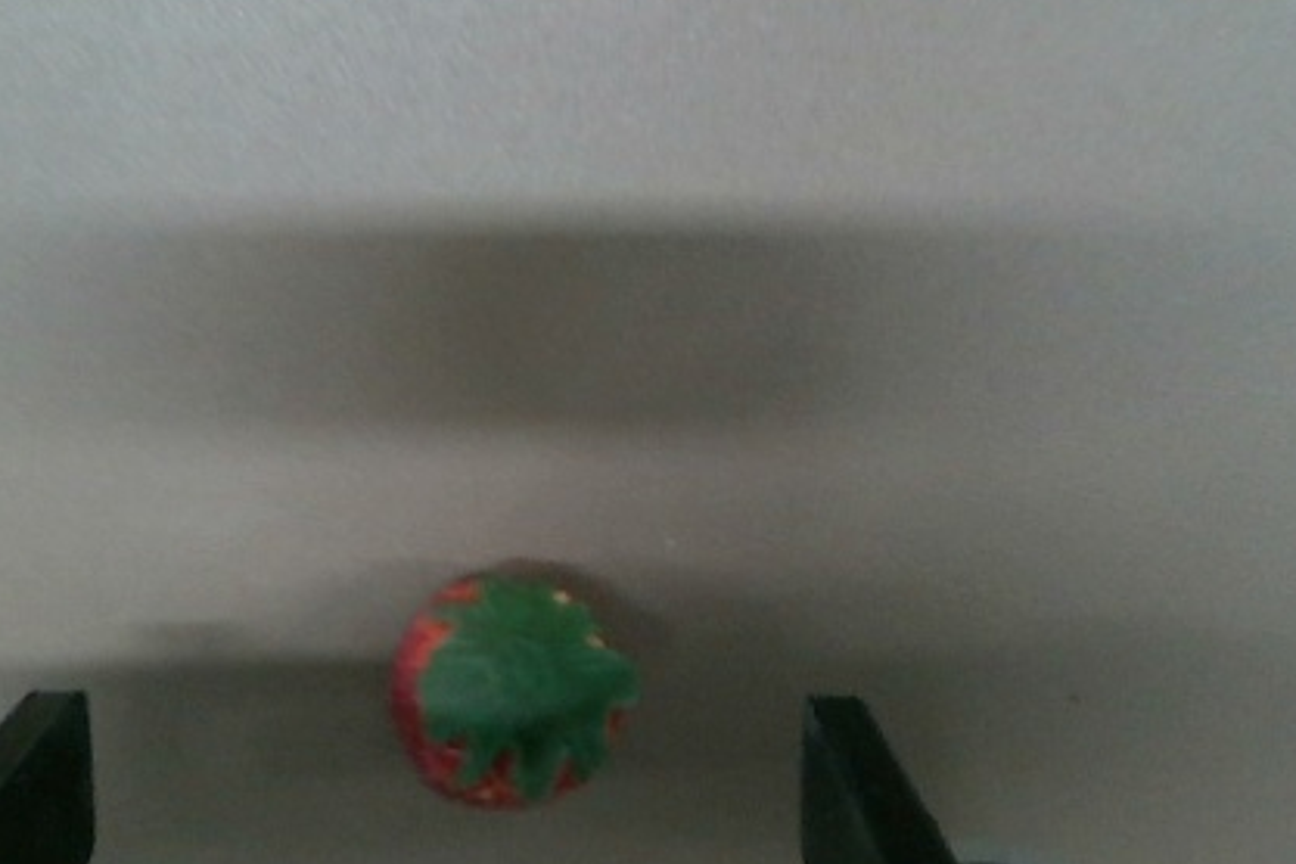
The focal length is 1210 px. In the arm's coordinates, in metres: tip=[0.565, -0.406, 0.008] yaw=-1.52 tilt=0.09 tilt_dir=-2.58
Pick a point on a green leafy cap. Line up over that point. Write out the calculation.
Green leafy cap: at (511, 691)
Where the gripper would land: (450, 720)
Gap right in the picture ≈ 0.008 m
Gap up in the picture ≈ 0.010 m
Picture right, in the arm's axes = (cos(yaw), sin(yaw)) = (cos(-1.52), sin(-1.52)) = (0.051, -0.999)
Picture up, in the arm's axes = (-sin(yaw), cos(yaw)) = (0.999, 0.051)
Move = gap right * picture right + gap up * picture up = 0.008 * (0.051, -0.999) + 0.010 * (0.999, 0.051) = (0.010, -0.007) m
Goal = tip + move = (0.565, -0.406) + (0.010, -0.007) = (0.575, -0.413) m
Length of the move = sqrt(0.010^2 + (-0.007)^2) = 0.012 m
Lined up already (within 0.02 m)? 0.012 < 0.02, so yes
